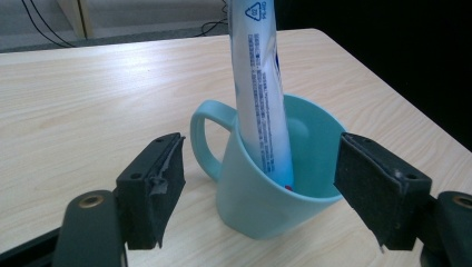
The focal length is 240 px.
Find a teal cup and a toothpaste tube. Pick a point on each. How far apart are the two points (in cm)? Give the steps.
Teal cup: at (263, 209), depth ≈ 15.5 cm
Toothpaste tube: at (259, 95), depth ≈ 13.1 cm
Offset in the image plane ≈ 7.0 cm
Depth offset = 15.5 − 13.1 = 2.4 cm
Total distance = √(offset in the image plane² + depth offset²) = √(7.0² + 2.4²) = 7.4 cm
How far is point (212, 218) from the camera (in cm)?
21.1
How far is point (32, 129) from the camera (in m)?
0.215
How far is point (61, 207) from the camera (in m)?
0.183
